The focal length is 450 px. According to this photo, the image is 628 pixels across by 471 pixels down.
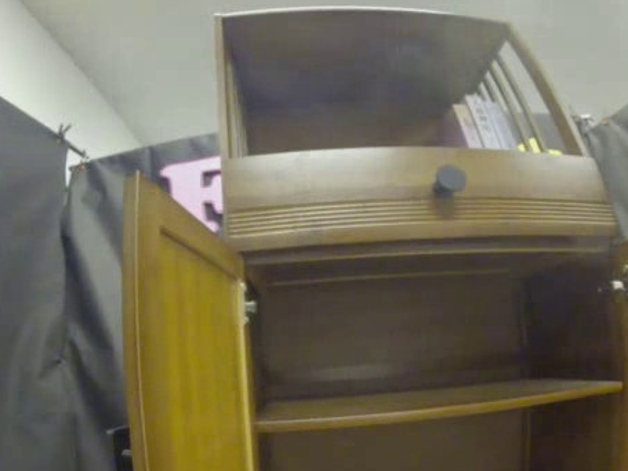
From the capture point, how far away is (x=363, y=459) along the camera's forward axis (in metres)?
0.670

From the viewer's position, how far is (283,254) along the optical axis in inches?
18.18

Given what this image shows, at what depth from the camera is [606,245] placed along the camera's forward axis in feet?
1.693

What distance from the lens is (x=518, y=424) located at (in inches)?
28.08

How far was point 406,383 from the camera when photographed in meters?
0.699

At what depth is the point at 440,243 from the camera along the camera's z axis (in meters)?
0.474

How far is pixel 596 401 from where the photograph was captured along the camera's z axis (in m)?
0.504
